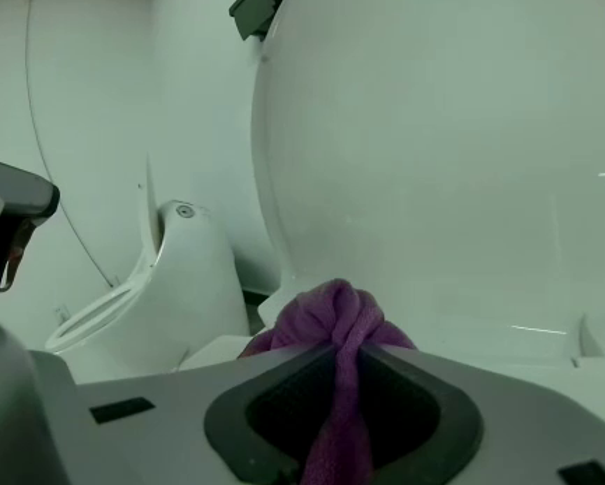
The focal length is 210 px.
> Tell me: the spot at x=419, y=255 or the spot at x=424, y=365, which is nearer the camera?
The spot at x=424, y=365.
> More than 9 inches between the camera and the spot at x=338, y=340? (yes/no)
No.
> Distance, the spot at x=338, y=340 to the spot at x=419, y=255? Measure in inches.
Roughly 3.5 inches.
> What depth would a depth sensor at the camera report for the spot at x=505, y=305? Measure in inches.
Roughly 4.0 inches.
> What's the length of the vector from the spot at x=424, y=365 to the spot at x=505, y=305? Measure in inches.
Roughly 3.8 inches.
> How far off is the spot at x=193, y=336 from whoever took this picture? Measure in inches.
Roughly 21.8 inches.
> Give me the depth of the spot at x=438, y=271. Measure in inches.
Roughly 5.3 inches.
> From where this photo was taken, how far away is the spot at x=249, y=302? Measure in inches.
Roughly 43.3 inches.
